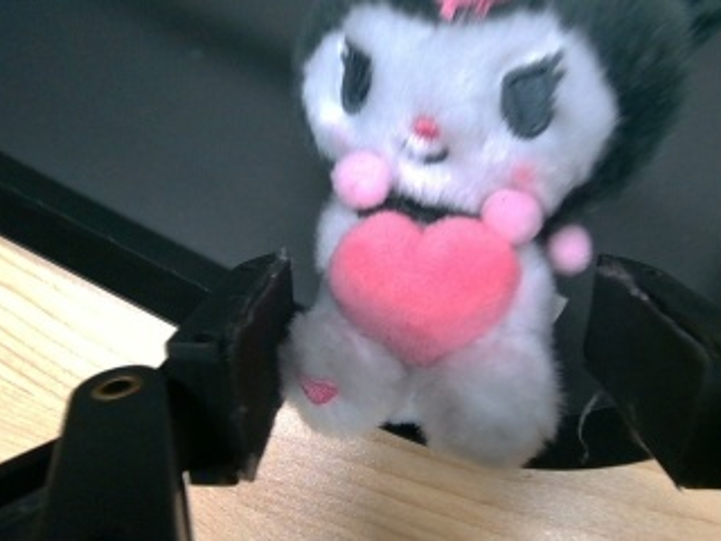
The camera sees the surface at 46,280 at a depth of 5.7 in.
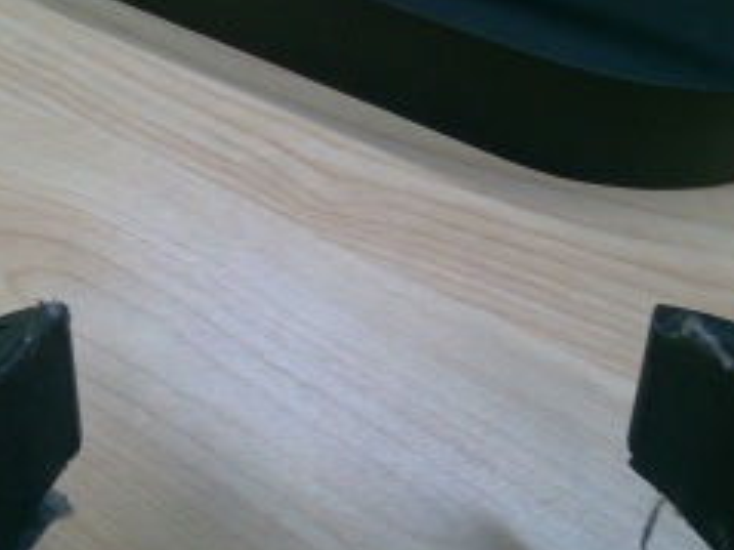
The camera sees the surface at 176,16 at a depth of 7.6 in.
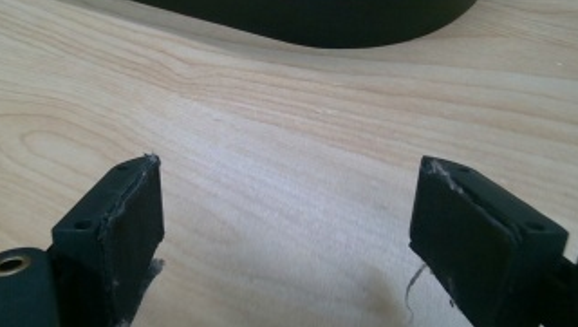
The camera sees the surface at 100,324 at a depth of 2.6 in.
